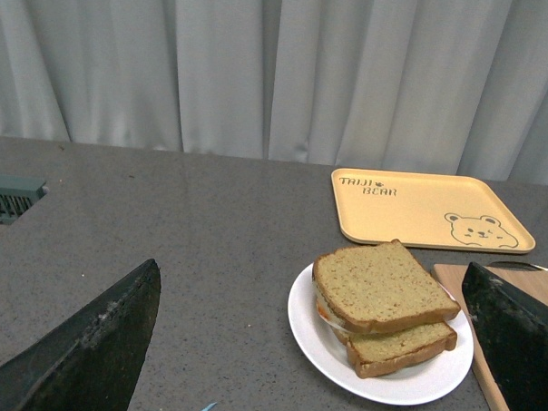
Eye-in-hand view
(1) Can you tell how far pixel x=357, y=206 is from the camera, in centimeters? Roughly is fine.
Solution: 63cm.
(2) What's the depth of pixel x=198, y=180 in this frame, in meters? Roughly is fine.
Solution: 0.68m.
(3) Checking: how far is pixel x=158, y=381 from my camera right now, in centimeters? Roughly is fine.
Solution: 35cm.
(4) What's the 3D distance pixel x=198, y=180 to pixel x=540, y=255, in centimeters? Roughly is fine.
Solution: 58cm.
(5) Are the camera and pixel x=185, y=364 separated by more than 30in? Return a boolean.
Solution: False
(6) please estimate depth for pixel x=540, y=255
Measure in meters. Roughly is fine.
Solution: 0.56m.
